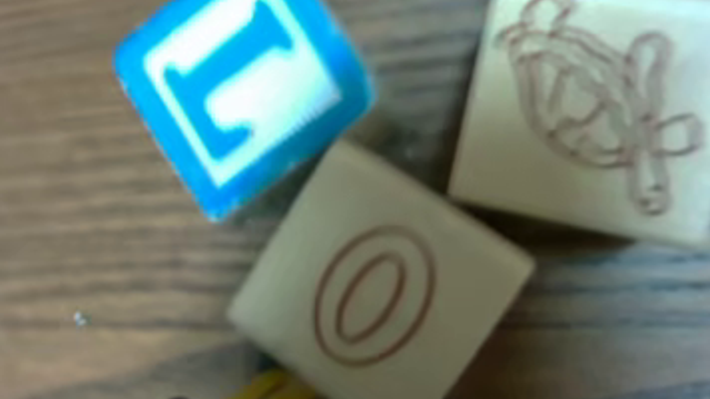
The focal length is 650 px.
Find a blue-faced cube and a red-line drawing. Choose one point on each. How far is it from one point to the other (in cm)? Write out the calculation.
Blue-faced cube: pixel (242, 72), depth ≈ 9.0 cm
Red-line drawing: pixel (591, 84), depth ≈ 7.8 cm
Gap across the image ≈ 4.4 cm
Depth gap = 9.0 − 7.8 = 1.2 cm
Total distance = √(gap across the image² + depth gap²) = √(4.4² + 1.2²) = 4.6 cm
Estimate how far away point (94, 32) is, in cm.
13.3
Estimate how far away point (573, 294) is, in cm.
10.6
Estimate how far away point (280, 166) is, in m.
0.09
